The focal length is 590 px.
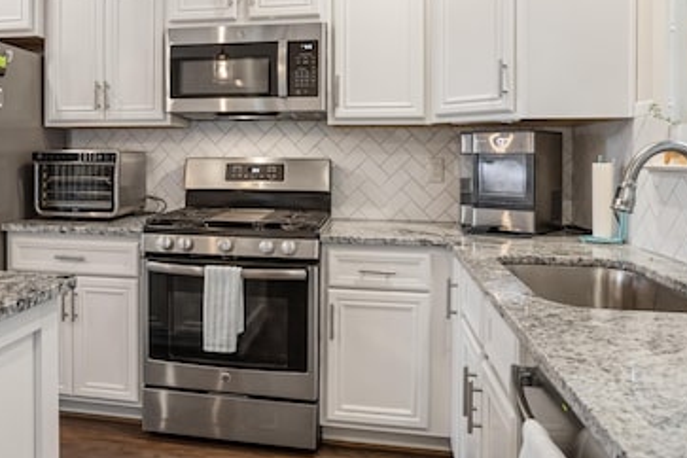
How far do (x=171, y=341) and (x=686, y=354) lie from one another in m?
2.07

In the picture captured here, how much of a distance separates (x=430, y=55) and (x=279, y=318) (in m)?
1.37

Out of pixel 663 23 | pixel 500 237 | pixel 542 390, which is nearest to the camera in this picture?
pixel 542 390

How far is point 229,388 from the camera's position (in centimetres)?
260

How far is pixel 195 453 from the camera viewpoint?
2551 millimetres

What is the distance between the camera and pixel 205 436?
103 inches

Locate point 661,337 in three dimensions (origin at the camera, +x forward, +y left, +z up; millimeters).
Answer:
(1151, -549, -185)

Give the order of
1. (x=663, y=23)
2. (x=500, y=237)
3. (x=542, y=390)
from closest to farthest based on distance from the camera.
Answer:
(x=542, y=390) → (x=663, y=23) → (x=500, y=237)

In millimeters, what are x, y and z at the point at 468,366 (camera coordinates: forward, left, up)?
(2083, -399, -447)

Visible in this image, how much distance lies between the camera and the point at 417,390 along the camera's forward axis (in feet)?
8.56

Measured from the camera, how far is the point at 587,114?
2364mm

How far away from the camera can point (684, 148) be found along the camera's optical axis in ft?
5.22

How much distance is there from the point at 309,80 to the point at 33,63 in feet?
4.92

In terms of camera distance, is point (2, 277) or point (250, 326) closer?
point (2, 277)

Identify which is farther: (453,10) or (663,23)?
(453,10)

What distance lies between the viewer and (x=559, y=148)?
2695mm

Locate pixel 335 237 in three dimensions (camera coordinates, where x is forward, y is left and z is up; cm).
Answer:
(252, 4, -3)

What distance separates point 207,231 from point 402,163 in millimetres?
1137

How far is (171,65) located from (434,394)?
6.31 feet

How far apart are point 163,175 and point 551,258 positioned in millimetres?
2118

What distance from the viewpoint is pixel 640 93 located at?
7.54 feet

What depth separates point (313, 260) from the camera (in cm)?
253
